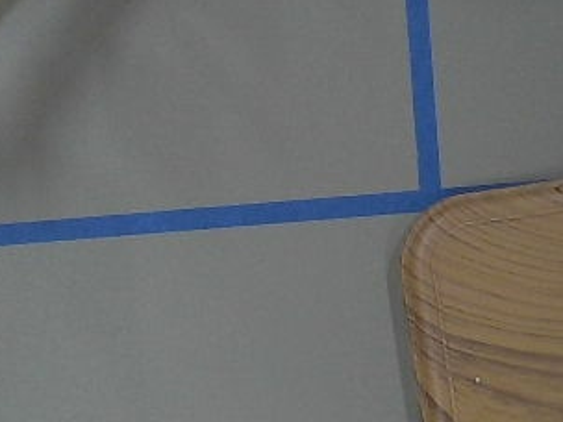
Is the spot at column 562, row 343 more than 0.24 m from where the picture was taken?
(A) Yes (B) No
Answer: A
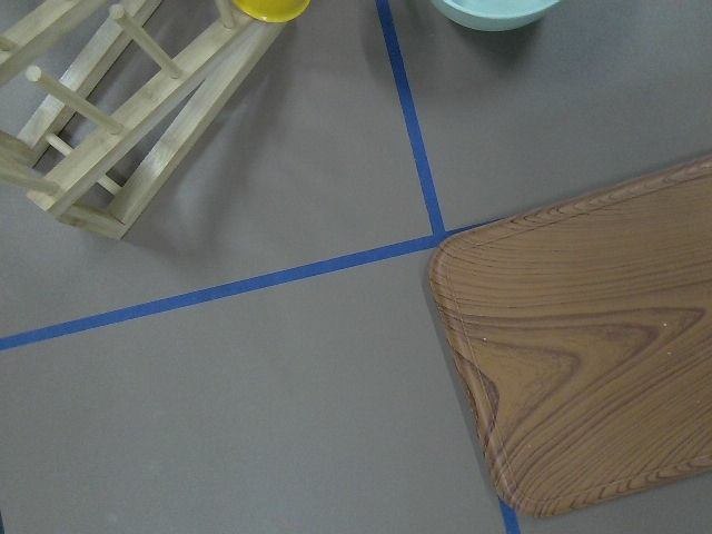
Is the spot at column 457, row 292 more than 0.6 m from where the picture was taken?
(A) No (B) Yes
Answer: A
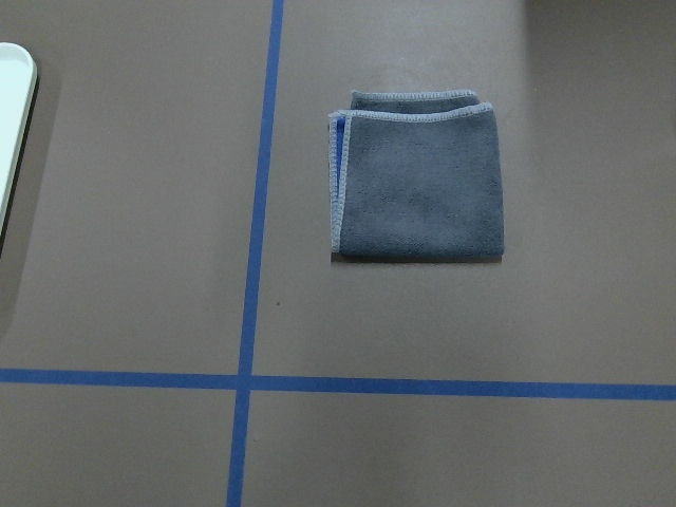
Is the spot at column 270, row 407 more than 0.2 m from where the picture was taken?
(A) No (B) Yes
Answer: B
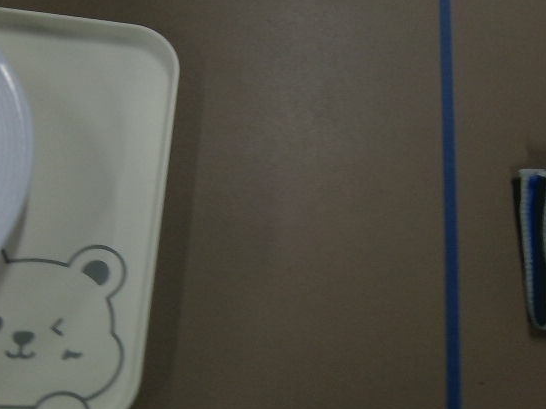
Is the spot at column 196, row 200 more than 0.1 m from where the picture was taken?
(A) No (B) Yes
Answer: B
